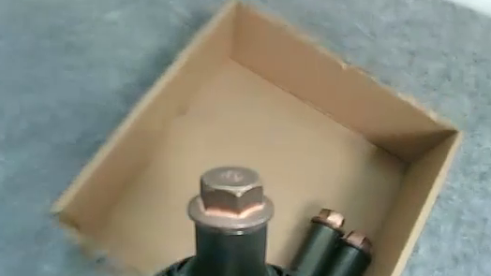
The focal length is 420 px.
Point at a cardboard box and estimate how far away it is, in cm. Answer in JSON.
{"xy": [256, 96], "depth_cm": 27.6}
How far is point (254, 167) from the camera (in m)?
0.26
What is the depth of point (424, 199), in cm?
21.7
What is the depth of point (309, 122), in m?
0.28
